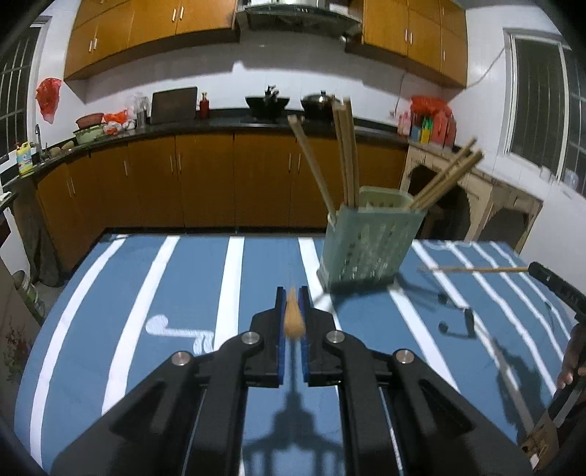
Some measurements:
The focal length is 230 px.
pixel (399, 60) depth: 4.2 ft
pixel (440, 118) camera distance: 4.7 ft
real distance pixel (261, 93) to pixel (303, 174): 2.8 ft
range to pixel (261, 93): 5.1 ft
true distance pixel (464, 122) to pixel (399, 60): 2.7 ft
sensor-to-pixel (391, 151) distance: 4.5 ft
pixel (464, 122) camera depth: 4.6 ft
